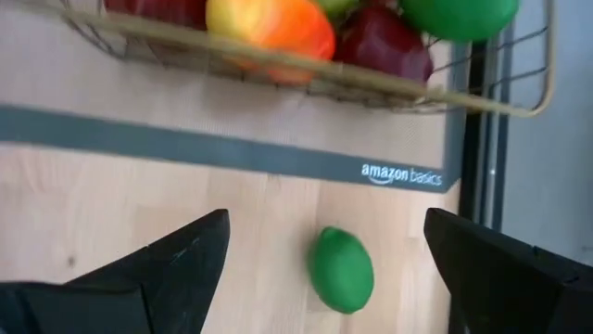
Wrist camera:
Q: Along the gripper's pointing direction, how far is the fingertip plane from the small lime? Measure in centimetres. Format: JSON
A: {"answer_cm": 8.0}
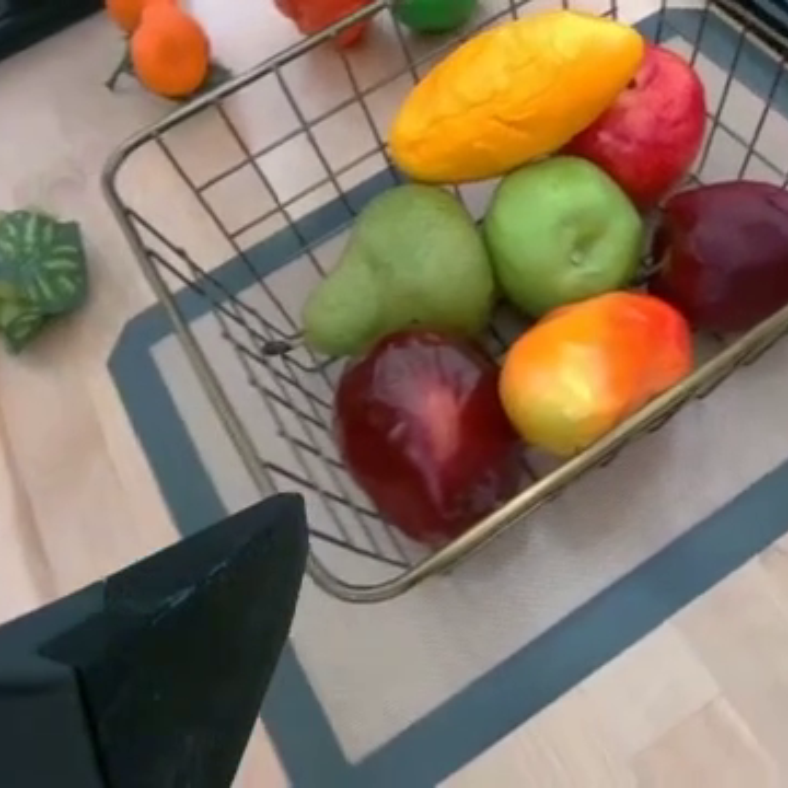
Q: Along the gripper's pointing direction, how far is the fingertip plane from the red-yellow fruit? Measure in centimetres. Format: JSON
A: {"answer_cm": 13.5}
